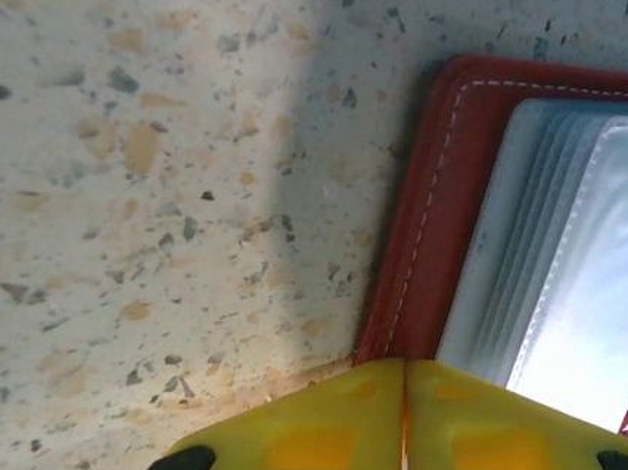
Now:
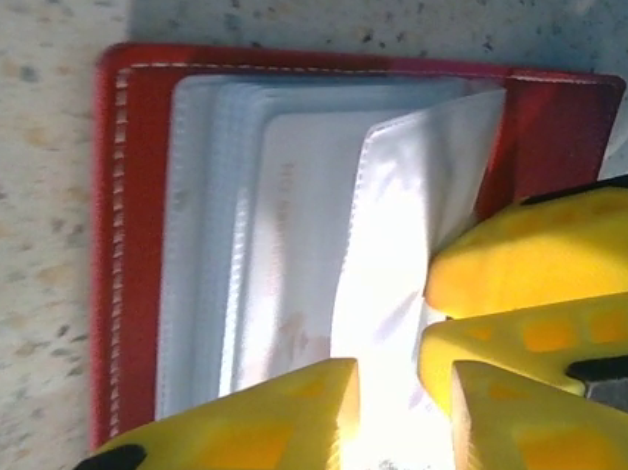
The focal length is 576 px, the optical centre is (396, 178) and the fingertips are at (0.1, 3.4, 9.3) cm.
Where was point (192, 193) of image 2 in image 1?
[497, 236]
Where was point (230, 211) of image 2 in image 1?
[533, 253]
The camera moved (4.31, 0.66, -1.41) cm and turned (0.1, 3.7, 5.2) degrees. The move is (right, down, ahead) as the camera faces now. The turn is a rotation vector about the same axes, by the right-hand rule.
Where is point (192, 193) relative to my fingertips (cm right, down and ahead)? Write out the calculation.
Same point in image 1: (497, 236)
Lens distortion: small
Corrected for the turn = (497, 236) rotated by (-0.1, -3.7, -5.2) degrees = (464, 229)
Disparity in x = 464 - 192 = 272 px
Pixels from centre = 464 - 396 = 68 px
Depth = (focal length * move right - pixels from centre * move ahead) / disparity = (576 * 4.31 - 68 * (-1.41)) / 272 = (2482.56 - (-95.88)) / 272 = 2578.44 / 272 = 9.5 cm
Right of the camera = (x - centre x) * depth / focal length = (192 - 396) * 9.5 / 576 = -3.4 cm
Down from the camera = (y - centre y) * depth / focal length = (193 - 178) * 9.5 / 576 = 0.2 cm
Offset = (right, down, depth) - fingertips = (-3.4, 0.2, 9.5) - (0.1, 3.4, 9.3) = (-3.5, -3.2, 0.2) cm
Between the fingers? no
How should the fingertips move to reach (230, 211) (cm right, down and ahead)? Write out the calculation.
Same point in image 1: (533, 253)
Lens distortion: small
Corrected for the turn = (533, 253) rotated by (-0.1, -3.7, -5.2) degrees = (500, 242)
Disparity in x = 500 - 230 = 270 px
Pixels from centre = 500 - 396 = 104 px
Depth = (focal length * move right - pixels from centre * move ahead) / disparity = (576 * 4.31 - 104 * (-1.41)) / 270 = (2482.56 - (-146.64)) / 270 = 2629.2 / 270 = 9.7 cm
Right of the camera = (x - centre x) * depth / focal length = (230 - 396) * 9.7 / 576 = -2.8 cm
Down from the camera = (y - centre y) * depth / focal length = (211 - 178) * 9.7 / 576 = 0.6 cm
Offset = (right, down, depth) - fingertips = (-2.8, 0.6, 9.7) - (0.1, 3.4, 9.3) = (-2.9, -2.8, 0.4) cm
Between the fingers? no
